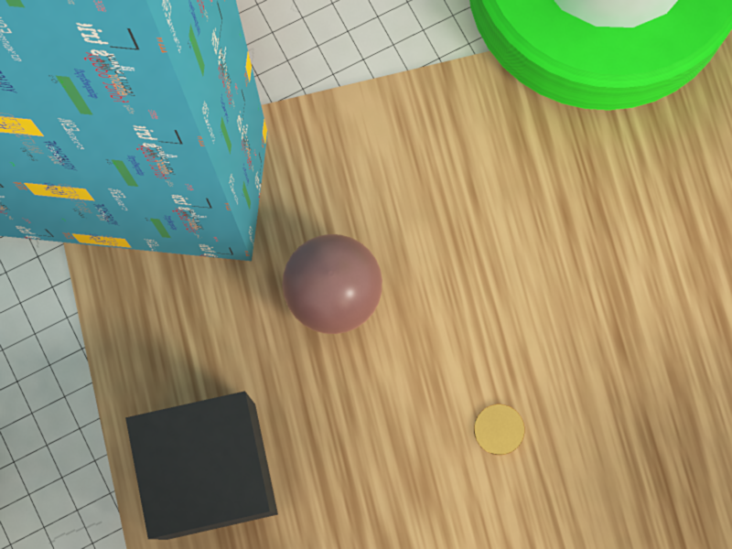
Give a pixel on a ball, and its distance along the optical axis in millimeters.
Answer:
(332, 284), 494 millimeters

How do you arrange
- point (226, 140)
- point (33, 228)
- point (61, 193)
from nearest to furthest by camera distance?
1. point (226, 140)
2. point (61, 193)
3. point (33, 228)

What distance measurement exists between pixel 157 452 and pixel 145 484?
12 millimetres

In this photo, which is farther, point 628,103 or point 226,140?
point 628,103

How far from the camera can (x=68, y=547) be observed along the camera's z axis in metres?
0.514

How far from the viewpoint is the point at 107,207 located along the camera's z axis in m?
0.469

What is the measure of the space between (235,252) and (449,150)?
0.332ft

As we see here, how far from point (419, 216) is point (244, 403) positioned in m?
0.116

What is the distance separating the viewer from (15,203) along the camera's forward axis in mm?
479

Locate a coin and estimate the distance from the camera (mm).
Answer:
[499,429], 520 mm

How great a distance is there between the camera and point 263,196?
542mm

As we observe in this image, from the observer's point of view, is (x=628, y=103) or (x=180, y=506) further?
(x=628, y=103)

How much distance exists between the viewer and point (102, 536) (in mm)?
515

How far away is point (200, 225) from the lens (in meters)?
0.482

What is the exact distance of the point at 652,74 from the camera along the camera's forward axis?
0.518 metres

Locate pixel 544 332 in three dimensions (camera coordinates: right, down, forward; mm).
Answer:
(73, 24, 530)

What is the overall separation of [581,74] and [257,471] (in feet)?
0.665

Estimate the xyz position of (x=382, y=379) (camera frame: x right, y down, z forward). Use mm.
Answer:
(7, 43, 526)

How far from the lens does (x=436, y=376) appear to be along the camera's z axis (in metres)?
0.527
